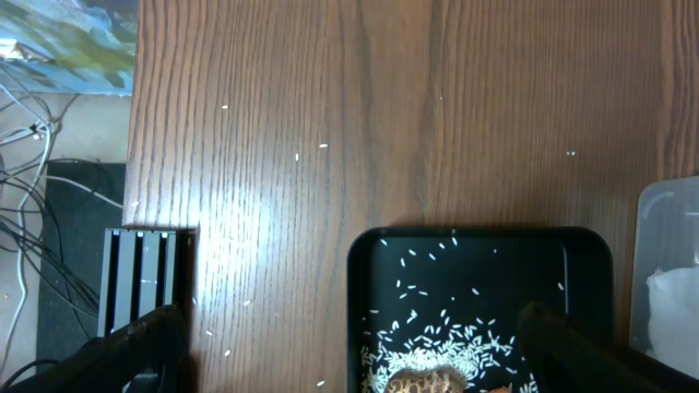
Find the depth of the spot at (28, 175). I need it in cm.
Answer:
115.2
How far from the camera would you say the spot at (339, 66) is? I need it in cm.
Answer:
30.1
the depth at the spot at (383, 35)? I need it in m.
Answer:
0.300
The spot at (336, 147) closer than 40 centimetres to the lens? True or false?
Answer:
true
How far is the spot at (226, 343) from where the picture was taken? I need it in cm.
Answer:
29.5
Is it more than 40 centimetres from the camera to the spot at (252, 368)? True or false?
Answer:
false
